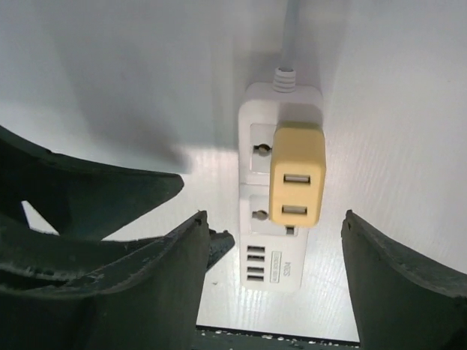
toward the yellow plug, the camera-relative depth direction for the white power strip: closer
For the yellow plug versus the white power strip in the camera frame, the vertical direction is up.
